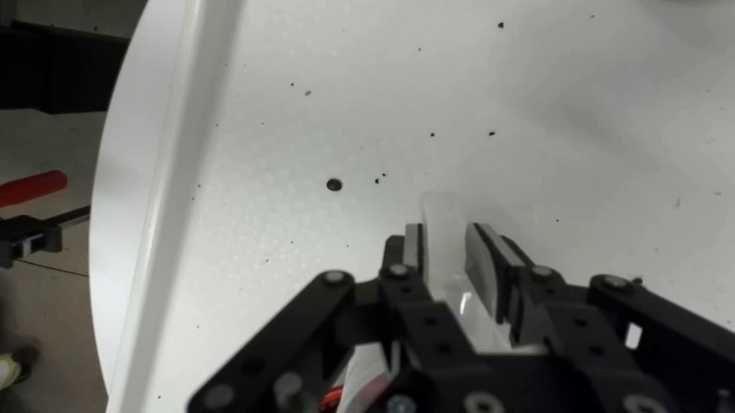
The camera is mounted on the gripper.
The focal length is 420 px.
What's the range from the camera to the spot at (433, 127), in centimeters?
25.8 centimeters.

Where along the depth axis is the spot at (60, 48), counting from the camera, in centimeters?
40.8 centimeters.

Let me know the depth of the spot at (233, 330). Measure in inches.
12.9 inches.

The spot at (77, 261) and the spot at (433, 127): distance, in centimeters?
140.9 centimeters.

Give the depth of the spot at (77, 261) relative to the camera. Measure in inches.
50.9 inches.

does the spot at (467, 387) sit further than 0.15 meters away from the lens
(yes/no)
No.

